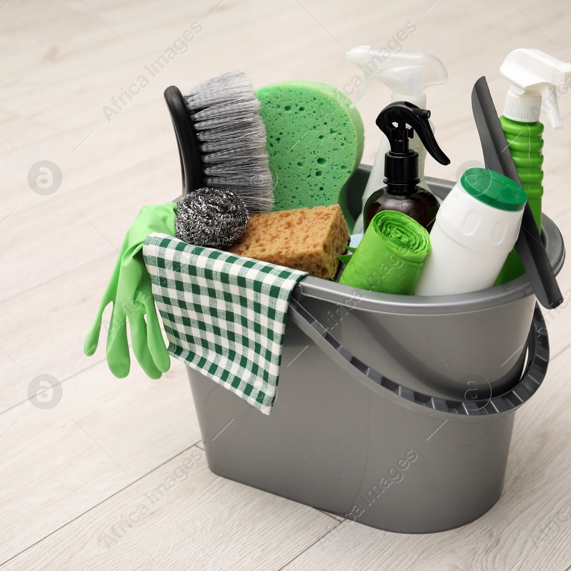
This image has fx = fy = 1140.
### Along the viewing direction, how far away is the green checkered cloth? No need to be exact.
103 centimetres

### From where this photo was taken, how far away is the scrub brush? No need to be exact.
109 centimetres

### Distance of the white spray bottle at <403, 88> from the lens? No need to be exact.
107 centimetres

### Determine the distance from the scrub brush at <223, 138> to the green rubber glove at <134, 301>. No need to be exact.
18 centimetres

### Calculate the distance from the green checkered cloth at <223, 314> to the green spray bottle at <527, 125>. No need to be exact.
32 centimetres

